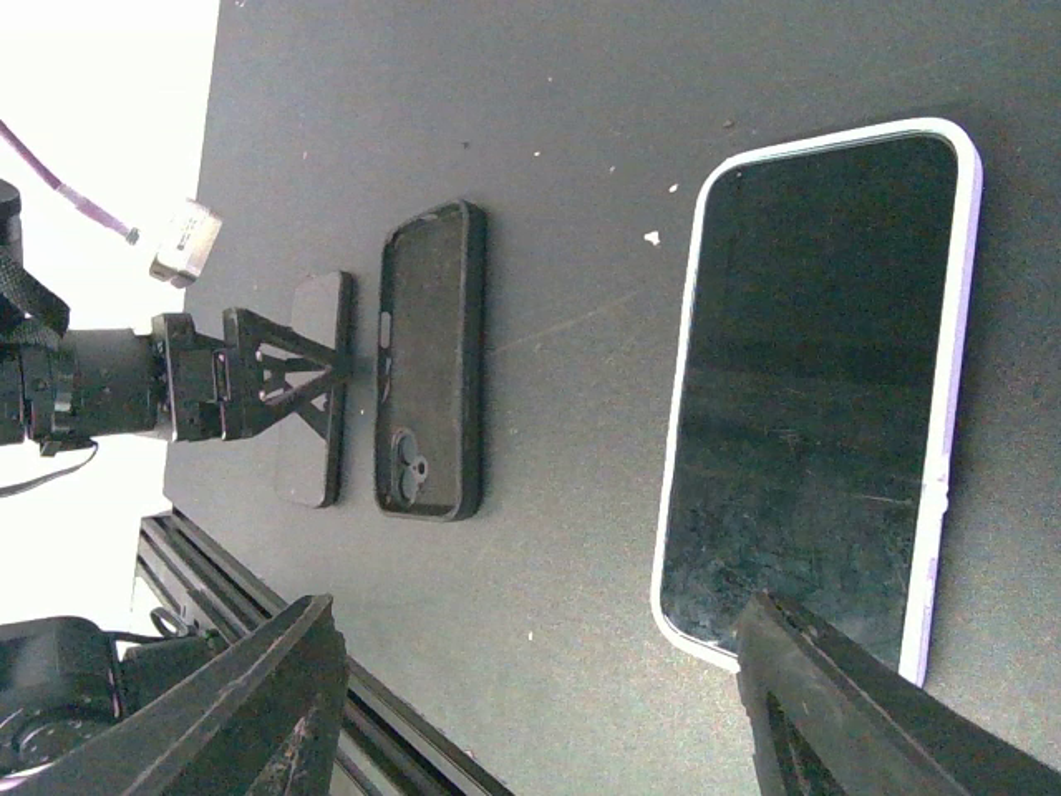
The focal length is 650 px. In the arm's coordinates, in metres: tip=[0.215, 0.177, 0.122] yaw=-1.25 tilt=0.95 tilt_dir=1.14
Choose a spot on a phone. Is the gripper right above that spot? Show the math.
Phone: pixel (808, 465)
Going straight down, the gripper lands at: (829, 566)
Gap right in the image ≈ -0.004 m
Gap up in the image ≈ 0.027 m
Image right, in the arm's axes = (cos(yaw), sin(yaw)) = (cos(-1.25), sin(-1.25)) = (0.315, -0.949)
Image up, in the arm's axes = (-sin(yaw), cos(yaw)) = (0.949, 0.315)
Move = gap right × image right + gap up × image up = -0.004 × (0.315, -0.949) + 0.027 × (0.949, 0.315) = (0.024, 0.012) m
Target = tip + move = (0.215, 0.177) + (0.024, 0.012) = (0.239, 0.189) m
Length of the move = √(0.024² + 0.012²) = 0.027 m
Lined up (within 0.02 m)? 0.027 ≥ 0.02, so no
